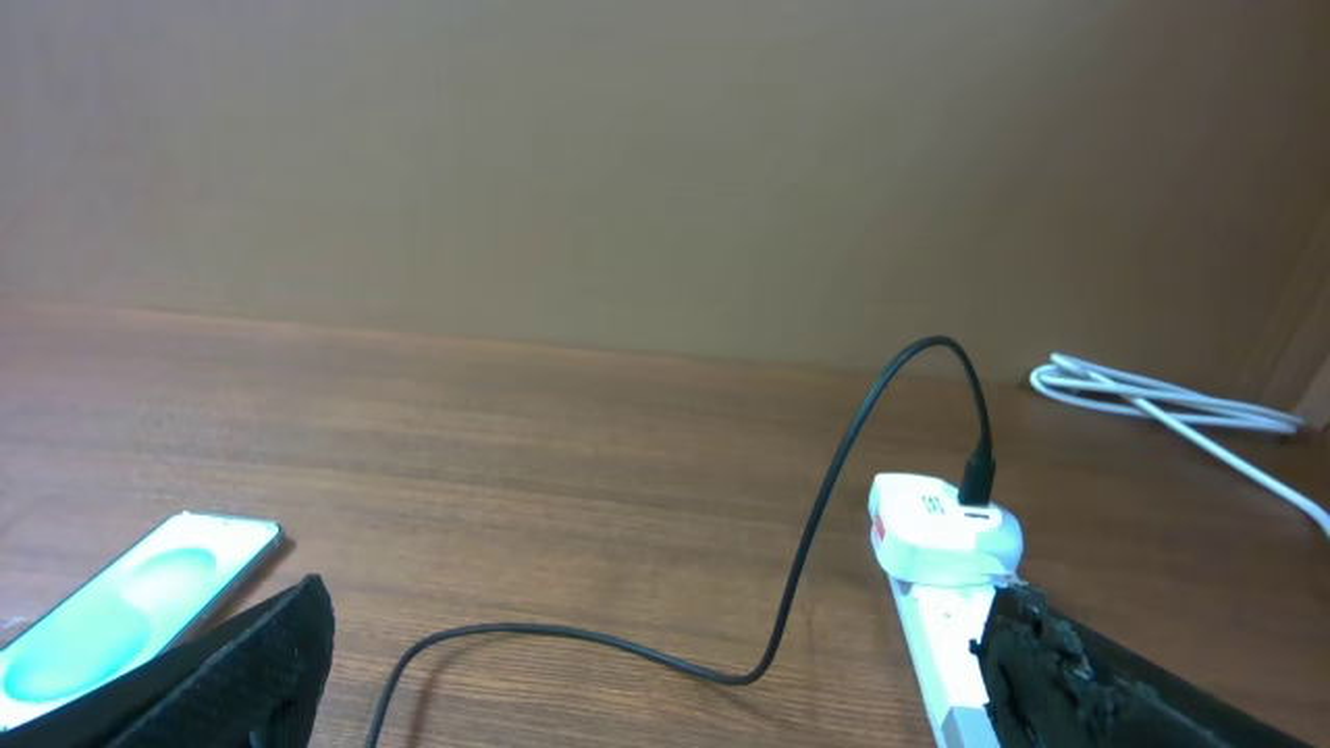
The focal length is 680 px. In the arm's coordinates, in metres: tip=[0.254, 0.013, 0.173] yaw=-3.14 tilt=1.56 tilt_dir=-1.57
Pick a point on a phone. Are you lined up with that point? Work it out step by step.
Phone: pixel (173, 578)
Where the gripper would land if lowered straight down: below the image
Gap right in the image ≈ -0.232 m
Gap up in the image ≈ 0.184 m
Image right, in the arm's axes = (cos(yaw), sin(yaw)) = (cos(-3.14), sin(-3.14)) = (-1.000, -0.002)
Image up, in the arm's axes = (-sin(yaw), cos(yaw)) = (0.002, -1.000)
Move = gap right × image right + gap up × image up = -0.232 × (-1.000, -0.002) + 0.184 × (0.002, -1.000) = (0.232, -0.184) m
New position = tip + move = (0.254, 0.013) + (0.232, -0.184) = (0.486, -0.171) m
Distance to move = √(0.232² + (-0.184)²) = 0.296 m
Lined up (within 0.02 m)? 0.296 ≥ 0.02, so no
